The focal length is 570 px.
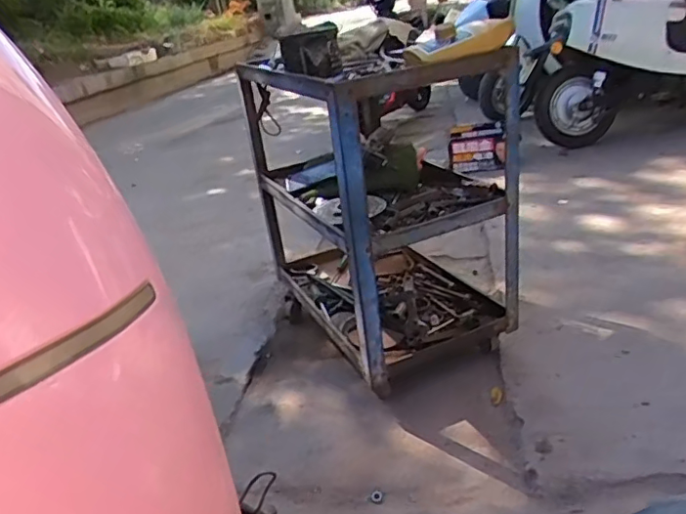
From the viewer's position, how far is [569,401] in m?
1.160

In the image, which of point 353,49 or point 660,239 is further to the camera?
point 660,239

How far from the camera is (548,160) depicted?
269.9cm

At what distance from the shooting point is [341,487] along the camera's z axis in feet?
3.534

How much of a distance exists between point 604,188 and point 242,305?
55.80 inches

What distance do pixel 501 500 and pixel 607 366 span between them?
0.424m

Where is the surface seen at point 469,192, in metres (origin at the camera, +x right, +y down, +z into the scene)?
(0.283, -0.143, 1.278)

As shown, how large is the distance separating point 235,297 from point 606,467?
116.8 centimetres

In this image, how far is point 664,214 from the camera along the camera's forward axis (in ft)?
6.099

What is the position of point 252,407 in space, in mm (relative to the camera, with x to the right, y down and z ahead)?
(-209, 349, 1317)

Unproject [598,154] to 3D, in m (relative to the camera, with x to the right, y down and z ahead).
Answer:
(1.210, -0.484, 2.702)

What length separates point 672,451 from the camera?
99.4 cm

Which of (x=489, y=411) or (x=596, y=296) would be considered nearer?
(x=489, y=411)

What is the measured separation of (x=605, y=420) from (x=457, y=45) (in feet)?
2.527

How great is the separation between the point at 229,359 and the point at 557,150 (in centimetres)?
194.5

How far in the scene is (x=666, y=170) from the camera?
2.145m

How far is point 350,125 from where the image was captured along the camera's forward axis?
1.005 meters

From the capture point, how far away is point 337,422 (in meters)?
1.241

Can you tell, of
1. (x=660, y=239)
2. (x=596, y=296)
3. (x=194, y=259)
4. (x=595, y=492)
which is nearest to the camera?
(x=595, y=492)

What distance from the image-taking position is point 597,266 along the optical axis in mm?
1641

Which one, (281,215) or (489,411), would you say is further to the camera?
(281,215)

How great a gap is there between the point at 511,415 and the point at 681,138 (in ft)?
6.511

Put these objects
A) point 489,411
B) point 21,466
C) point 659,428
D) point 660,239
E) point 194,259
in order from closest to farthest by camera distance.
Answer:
point 21,466, point 659,428, point 489,411, point 660,239, point 194,259
